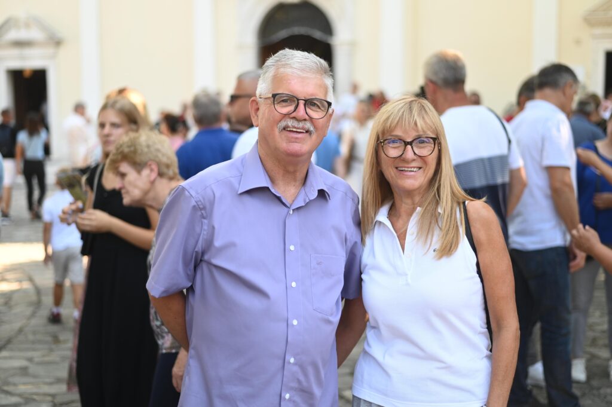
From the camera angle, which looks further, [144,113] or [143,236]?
[144,113]

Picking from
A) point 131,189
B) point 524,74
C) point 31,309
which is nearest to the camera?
point 131,189

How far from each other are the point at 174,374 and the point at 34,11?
20442 millimetres

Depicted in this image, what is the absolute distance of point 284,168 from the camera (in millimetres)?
2592

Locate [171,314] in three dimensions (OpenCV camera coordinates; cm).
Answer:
(-47, 39, 271)

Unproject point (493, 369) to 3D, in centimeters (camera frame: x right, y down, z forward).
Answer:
(65, 57, 265)

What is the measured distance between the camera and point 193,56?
20469 millimetres

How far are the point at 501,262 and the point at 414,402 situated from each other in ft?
1.86

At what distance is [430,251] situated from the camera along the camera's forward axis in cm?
265

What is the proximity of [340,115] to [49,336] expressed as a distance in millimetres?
10922

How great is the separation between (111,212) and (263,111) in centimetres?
184

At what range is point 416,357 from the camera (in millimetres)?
2635

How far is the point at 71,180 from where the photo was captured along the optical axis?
4.45 m

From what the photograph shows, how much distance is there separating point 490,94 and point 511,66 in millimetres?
817

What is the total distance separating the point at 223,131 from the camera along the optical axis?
5426 millimetres

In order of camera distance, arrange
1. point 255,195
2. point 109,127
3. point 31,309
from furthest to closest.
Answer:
point 31,309, point 109,127, point 255,195

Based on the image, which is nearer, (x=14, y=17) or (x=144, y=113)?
(x=144, y=113)

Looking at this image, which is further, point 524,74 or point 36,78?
point 36,78

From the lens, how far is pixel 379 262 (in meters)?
2.70

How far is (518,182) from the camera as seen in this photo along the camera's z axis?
4582 millimetres

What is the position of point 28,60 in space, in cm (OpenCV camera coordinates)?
(-790, -409, 2180)

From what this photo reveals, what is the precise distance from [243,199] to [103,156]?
242 cm

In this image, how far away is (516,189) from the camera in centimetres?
460
